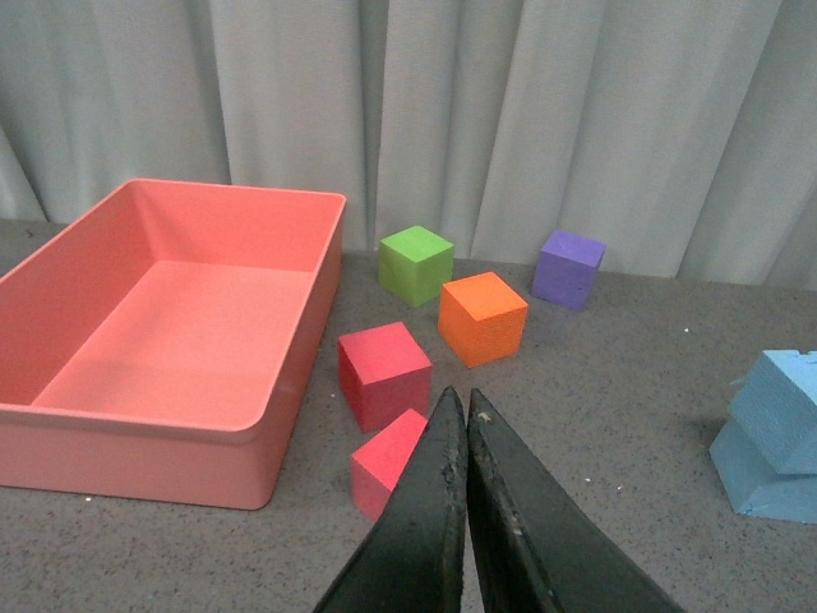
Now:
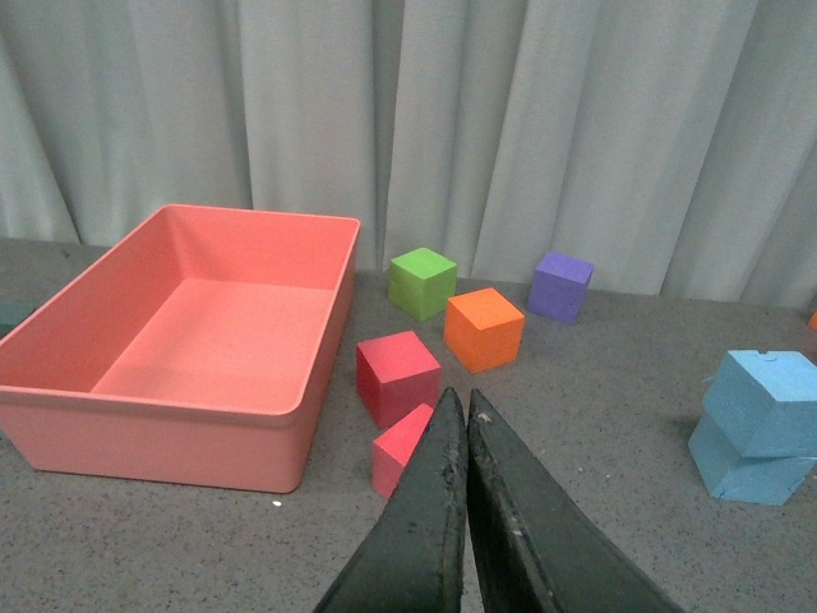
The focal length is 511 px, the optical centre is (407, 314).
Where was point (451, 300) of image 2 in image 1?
[446, 286]
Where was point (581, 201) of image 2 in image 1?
[592, 174]
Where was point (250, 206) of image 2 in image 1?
[228, 179]
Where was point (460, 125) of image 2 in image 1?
[458, 89]
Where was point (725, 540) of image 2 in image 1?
[753, 566]
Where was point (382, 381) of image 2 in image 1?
[364, 382]
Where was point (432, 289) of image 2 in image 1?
[425, 272]
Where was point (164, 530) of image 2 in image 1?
[113, 555]
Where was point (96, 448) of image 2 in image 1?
[35, 462]
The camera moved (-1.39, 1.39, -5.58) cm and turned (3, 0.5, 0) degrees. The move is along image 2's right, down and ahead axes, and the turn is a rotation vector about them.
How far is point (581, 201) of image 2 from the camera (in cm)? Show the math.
Match in image 1: (592, 174)
Lens distortion: small
With the camera's turn undone = (592, 174) rotated by (-3, -0.5, 0) degrees = (585, 203)
Shift in x = 585 − 581 = 4 px, too small to triangulate
Estimated depth ≈ 66.0 cm
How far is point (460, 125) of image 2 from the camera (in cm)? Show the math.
Match in image 1: (458, 89)
Lens distortion: small
With the camera's turn undone = (458, 89) rotated by (-3, -0.5, 0) degrees = (452, 120)
Shift in x = 452 − 460 = -8 px, too small to triangulate
Estimated depth ≈ 63.1 cm
